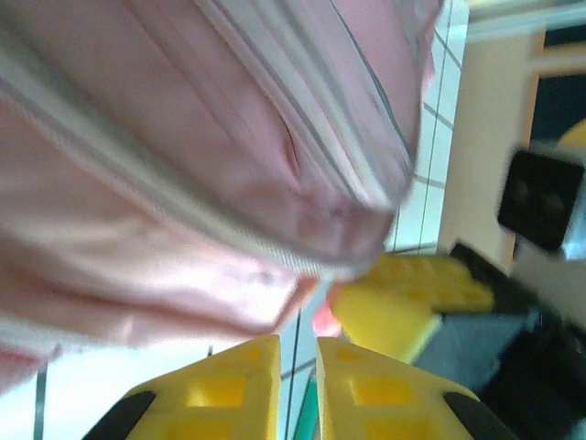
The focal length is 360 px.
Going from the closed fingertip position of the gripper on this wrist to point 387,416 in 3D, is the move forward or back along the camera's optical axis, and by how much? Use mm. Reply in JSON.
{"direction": "back", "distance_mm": 35}

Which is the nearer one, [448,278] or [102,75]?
[102,75]

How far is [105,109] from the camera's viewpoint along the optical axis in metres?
0.098

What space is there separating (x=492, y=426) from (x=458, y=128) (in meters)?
0.703

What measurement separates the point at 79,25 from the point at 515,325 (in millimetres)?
175

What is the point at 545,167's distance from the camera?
150 millimetres

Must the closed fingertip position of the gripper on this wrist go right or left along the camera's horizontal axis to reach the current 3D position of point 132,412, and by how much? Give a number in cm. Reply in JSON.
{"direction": "left", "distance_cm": 2.7}

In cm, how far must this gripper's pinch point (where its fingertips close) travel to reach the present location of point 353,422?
3.9

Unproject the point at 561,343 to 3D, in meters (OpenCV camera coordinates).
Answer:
(0.105, 0.047, 0.140)

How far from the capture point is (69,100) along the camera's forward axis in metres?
0.093

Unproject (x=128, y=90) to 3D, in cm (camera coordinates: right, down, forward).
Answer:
(-4.6, -3.7, 10.2)

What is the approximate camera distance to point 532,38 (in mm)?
606

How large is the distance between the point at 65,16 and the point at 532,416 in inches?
8.09

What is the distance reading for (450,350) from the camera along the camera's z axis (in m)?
0.135

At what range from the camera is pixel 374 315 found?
0.141 metres

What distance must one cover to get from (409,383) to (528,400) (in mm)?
110

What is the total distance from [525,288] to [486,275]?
0.016 meters

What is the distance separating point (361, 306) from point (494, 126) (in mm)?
627

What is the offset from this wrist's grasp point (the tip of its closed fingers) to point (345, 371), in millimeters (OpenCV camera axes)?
(9, -5, -22)

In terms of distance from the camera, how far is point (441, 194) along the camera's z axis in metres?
0.616

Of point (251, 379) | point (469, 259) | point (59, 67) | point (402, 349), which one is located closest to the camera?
point (251, 379)

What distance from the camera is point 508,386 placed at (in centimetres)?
14.8

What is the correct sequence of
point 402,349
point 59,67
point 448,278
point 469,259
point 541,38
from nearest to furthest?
point 59,67 < point 402,349 < point 448,278 < point 469,259 < point 541,38

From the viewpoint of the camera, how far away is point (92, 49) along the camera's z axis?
0.098 m

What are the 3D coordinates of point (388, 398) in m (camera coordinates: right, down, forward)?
(0.020, 0.036, 0.073)

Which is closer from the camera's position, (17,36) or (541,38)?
(17,36)

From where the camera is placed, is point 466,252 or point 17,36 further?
point 466,252
